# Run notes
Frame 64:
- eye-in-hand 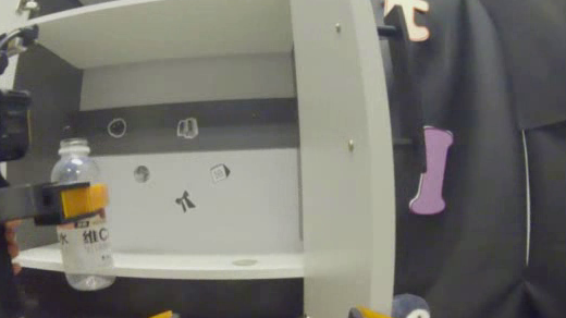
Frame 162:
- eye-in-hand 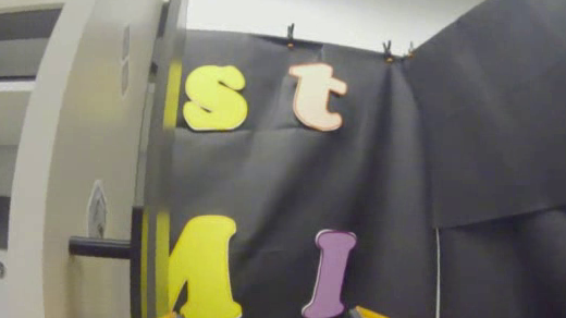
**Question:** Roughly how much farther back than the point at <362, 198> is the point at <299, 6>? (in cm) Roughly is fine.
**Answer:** 29 cm

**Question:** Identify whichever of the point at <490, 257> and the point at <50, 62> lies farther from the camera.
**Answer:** the point at <490, 257>

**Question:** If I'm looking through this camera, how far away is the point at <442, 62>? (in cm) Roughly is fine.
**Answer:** 103 cm

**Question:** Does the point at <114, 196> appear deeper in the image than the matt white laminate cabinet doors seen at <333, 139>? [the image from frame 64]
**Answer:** yes

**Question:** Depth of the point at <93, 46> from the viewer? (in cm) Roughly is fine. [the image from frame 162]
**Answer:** 18 cm

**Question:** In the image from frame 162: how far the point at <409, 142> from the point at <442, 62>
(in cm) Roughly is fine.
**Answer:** 33 cm

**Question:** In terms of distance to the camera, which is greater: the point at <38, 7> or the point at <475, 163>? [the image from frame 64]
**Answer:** the point at <475, 163>

